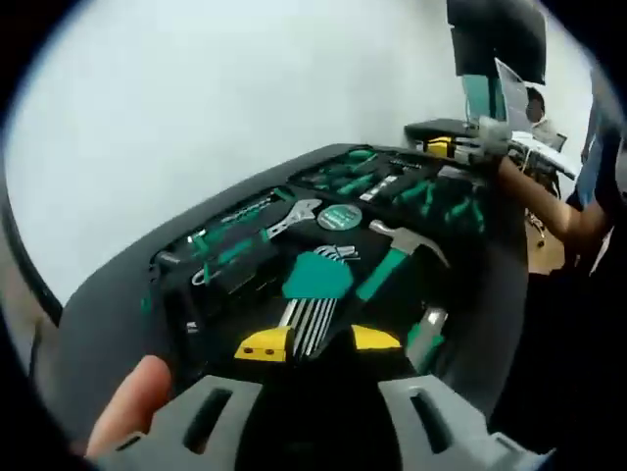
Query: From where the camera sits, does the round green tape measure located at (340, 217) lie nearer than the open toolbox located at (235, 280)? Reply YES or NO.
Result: NO
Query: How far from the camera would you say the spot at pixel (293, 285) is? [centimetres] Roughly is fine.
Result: 18 cm
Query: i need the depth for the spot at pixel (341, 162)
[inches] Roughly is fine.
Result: 18 in
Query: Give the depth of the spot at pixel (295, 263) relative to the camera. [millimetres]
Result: 201 mm
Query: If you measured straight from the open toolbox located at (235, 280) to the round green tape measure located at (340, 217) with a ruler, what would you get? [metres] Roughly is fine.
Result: 0.14 m
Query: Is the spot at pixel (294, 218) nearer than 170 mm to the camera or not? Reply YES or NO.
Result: NO
